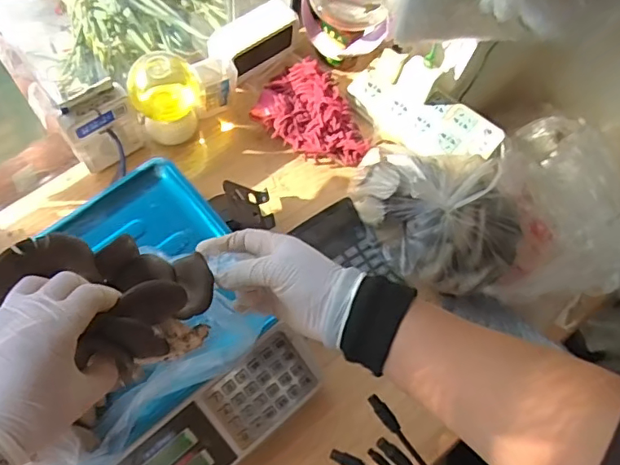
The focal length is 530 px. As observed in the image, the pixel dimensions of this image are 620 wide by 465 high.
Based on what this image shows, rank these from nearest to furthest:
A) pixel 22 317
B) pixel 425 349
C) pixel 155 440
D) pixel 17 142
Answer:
pixel 22 317 → pixel 425 349 → pixel 155 440 → pixel 17 142

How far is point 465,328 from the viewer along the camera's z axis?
392mm

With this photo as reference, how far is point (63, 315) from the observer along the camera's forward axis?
1.121 ft

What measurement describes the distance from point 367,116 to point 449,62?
0.443ft

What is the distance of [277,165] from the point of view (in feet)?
2.538

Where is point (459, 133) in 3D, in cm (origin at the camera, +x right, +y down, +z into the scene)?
(21.5, -14.4, 78.5)

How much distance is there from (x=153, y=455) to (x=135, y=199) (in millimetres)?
283

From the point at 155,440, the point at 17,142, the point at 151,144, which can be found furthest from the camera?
the point at 151,144

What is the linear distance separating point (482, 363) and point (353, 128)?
467 millimetres

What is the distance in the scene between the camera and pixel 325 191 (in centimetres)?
76.2

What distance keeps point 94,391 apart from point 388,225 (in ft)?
1.360

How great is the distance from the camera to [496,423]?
1.167ft

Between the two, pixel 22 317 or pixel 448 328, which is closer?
pixel 22 317

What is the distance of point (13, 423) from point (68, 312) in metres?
0.074

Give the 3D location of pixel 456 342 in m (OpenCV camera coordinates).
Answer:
(0.103, 0.078, 0.384)

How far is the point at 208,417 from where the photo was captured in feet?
1.864

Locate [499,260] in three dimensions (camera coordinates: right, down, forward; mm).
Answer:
(222, 33, 642)

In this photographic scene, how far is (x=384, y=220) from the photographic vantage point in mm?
665

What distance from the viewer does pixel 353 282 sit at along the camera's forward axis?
0.414 meters

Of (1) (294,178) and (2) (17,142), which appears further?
(1) (294,178)

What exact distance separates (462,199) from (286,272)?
12.02 inches

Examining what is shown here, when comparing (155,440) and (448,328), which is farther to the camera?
(155,440)

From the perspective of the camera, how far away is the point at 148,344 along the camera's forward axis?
0.388 meters
